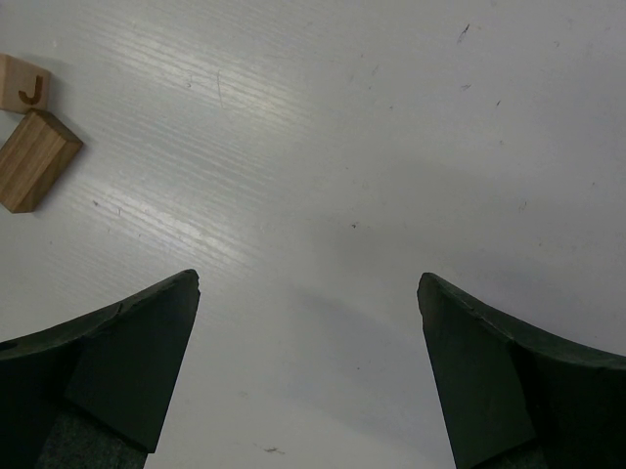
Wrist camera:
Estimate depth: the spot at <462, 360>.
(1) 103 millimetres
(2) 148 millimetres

1

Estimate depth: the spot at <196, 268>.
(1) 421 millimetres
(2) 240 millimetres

2

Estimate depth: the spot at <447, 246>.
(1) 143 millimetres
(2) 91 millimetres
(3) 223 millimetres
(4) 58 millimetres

3

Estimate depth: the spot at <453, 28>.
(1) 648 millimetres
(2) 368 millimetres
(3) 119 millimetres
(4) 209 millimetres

4

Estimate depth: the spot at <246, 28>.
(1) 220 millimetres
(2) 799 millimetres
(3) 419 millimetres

1

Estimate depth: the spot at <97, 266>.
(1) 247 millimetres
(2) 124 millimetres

1

